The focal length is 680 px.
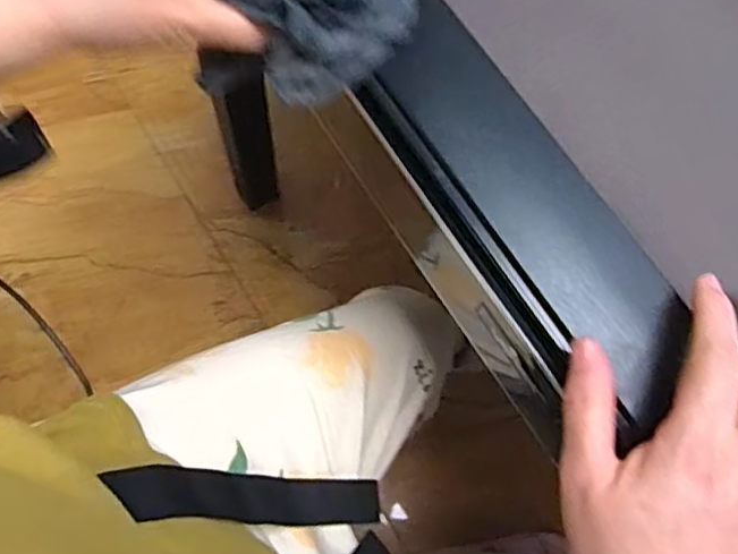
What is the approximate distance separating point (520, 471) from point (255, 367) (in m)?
0.624

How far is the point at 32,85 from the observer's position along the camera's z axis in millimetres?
1170

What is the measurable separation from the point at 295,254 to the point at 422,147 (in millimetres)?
788

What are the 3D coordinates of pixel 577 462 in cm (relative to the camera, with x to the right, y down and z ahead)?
(8.5, 7.6, 28.0)

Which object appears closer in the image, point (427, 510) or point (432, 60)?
point (432, 60)

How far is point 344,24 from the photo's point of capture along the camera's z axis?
313 mm

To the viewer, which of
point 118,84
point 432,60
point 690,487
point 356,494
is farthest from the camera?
point 118,84

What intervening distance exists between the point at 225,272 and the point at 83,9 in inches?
32.00

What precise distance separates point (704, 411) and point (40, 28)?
0.327m

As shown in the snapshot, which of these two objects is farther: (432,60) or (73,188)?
(73,188)

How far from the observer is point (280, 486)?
461 millimetres

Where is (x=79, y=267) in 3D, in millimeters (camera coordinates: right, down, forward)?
(-471, -16, 1094)

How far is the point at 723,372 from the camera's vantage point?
27.2 centimetres

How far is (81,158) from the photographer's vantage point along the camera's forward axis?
113.0 centimetres

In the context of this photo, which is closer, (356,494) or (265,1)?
(265,1)

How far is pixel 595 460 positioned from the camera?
277 millimetres

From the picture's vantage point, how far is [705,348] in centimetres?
27.6

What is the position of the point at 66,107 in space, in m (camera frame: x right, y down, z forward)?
(-0.538, -0.303, 1.183)

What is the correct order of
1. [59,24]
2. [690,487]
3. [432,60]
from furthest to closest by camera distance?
[432,60] → [59,24] → [690,487]

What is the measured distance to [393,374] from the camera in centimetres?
56.0

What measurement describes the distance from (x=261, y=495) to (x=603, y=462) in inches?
9.45

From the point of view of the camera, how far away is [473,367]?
42.31 inches

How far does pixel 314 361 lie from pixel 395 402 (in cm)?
8.2
